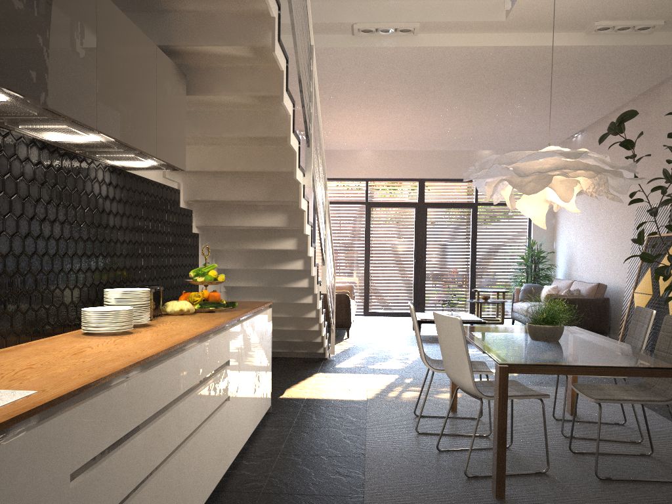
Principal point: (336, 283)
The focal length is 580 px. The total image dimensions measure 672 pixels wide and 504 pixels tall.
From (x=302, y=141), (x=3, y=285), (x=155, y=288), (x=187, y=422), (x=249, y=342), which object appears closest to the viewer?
(x=3, y=285)

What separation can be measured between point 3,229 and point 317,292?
3.49 meters

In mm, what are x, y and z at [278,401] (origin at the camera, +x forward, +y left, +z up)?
(5004, 494, -1010)

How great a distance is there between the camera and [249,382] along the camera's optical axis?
3.78 meters

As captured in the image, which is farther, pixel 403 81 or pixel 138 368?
pixel 403 81

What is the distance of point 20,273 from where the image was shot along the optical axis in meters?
2.29

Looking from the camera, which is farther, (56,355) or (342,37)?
(342,37)

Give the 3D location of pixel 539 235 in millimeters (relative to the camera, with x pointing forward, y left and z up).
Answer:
(11958, -4193, 1002)

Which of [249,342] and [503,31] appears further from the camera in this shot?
[503,31]

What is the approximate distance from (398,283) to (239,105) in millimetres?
9118

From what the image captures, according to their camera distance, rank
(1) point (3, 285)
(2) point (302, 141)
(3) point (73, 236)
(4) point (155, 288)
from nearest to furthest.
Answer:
(1) point (3, 285) < (3) point (73, 236) < (4) point (155, 288) < (2) point (302, 141)

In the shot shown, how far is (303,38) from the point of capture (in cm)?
362

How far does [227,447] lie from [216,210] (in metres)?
1.97

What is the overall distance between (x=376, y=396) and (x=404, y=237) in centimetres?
747

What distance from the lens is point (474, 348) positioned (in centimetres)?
814

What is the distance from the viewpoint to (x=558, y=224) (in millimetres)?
11711

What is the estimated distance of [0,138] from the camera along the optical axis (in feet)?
7.04

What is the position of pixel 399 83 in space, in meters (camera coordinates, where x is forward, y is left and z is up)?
(7.23, -0.79, 2.50)

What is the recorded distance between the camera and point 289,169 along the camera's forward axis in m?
3.86

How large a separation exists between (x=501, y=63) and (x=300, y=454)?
16.2ft

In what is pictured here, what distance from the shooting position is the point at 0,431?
1.27 m

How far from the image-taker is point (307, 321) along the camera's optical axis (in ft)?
20.6

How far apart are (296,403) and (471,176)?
95.2 inches
